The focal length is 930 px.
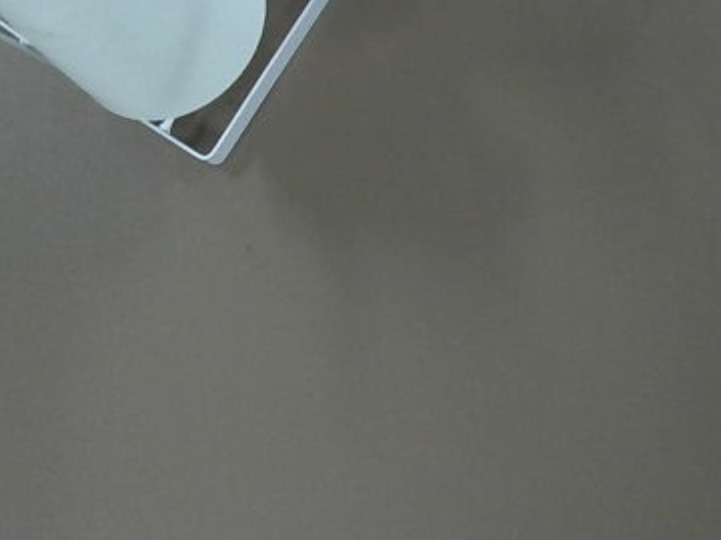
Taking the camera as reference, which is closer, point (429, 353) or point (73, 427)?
point (429, 353)

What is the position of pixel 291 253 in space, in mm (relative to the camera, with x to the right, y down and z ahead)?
(-29, -7, 401)

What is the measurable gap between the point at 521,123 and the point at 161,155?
15.8 cm

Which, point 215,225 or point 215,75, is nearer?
point 215,75

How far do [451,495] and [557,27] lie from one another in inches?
7.87

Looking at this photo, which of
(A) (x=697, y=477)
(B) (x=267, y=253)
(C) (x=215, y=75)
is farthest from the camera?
(B) (x=267, y=253)

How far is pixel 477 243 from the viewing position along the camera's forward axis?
0.386 meters

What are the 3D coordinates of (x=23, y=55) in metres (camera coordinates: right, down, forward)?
(-0.153, -0.098, 0.429)

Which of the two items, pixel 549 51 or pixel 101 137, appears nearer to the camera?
pixel 549 51

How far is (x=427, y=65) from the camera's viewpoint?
0.395 m

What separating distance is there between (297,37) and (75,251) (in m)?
0.136

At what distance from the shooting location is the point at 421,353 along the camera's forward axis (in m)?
0.388

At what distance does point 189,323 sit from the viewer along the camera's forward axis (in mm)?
407

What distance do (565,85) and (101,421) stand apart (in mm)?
245

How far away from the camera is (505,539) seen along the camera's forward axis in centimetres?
37.7

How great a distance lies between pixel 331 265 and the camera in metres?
0.397

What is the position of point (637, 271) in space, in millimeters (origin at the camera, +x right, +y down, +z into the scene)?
(113, 0, 374)

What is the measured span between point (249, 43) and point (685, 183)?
0.184 meters

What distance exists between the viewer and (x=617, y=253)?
0.375m

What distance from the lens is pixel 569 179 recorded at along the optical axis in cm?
38.1

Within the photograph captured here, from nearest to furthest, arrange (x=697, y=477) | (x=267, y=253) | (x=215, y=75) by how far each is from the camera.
(x=215, y=75)
(x=697, y=477)
(x=267, y=253)

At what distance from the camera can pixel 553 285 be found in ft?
1.245

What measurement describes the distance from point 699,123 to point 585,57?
0.178 feet
